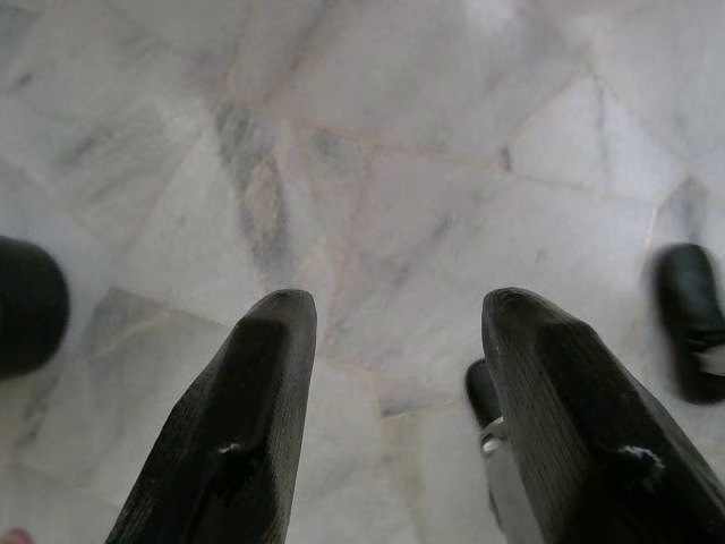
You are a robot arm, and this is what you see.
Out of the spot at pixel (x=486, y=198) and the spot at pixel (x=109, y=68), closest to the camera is the spot at pixel (x=486, y=198).
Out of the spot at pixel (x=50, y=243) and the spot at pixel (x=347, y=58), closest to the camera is the spot at pixel (x=347, y=58).
